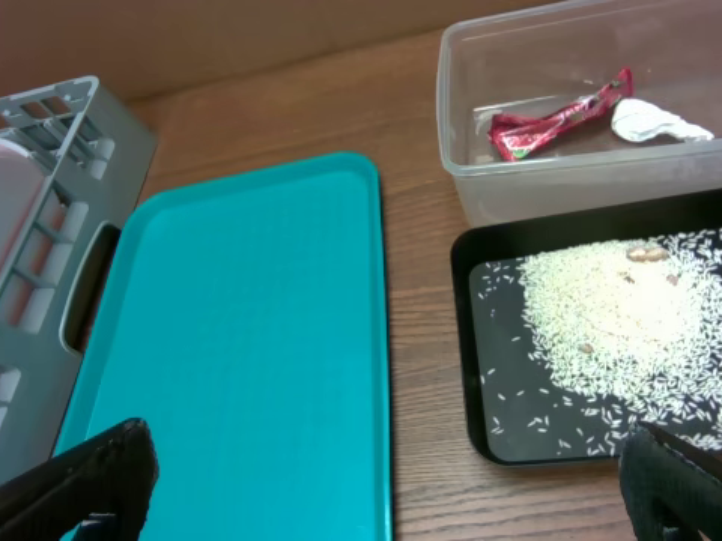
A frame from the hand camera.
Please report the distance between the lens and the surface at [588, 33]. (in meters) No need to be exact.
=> 0.43 metres.
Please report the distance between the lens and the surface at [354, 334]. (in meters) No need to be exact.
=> 0.43 metres.
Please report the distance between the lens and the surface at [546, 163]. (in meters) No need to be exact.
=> 0.35 metres.
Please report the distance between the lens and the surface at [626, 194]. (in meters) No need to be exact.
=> 0.37 metres.
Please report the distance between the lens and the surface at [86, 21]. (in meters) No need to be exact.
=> 0.62 metres.
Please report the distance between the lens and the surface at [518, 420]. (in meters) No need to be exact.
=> 0.35 metres.
